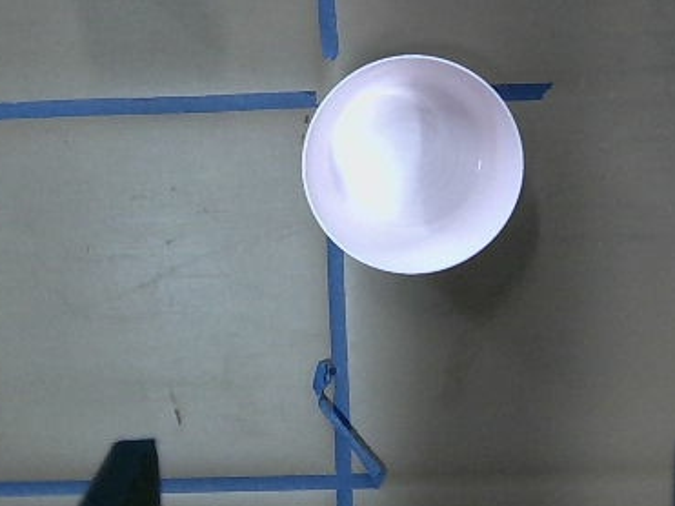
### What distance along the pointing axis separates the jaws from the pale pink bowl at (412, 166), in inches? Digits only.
13.3

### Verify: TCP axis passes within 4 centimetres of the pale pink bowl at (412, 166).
yes

